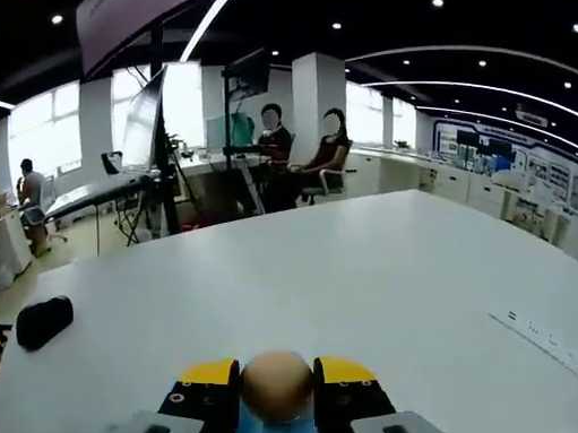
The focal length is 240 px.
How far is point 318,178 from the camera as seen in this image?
2.153 meters

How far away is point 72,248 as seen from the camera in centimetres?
211.0

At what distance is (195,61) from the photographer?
11.794 feet

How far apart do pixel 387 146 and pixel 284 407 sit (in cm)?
708.4

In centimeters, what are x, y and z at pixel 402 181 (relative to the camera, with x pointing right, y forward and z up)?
(162.7, 316.0, 54.3)

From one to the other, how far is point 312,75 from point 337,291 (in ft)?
14.541

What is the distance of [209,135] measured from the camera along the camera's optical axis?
3714 millimetres

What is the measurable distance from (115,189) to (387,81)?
6.528 meters

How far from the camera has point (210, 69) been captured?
12.600 ft

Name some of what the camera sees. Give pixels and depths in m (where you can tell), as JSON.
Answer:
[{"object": "white power strip", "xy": [550, 346]}, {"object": "tan egg", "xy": [276, 384], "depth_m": 0.086}]

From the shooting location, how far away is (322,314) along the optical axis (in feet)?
0.751

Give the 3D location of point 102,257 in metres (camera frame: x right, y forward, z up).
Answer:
(-0.339, 0.333, -0.062)

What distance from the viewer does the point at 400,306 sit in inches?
9.30

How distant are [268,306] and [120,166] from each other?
90.73 inches

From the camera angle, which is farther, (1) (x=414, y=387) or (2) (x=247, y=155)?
(2) (x=247, y=155)

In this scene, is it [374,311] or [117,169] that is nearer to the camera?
[374,311]

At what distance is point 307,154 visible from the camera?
14.431 ft

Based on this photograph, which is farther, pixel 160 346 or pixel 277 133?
pixel 277 133
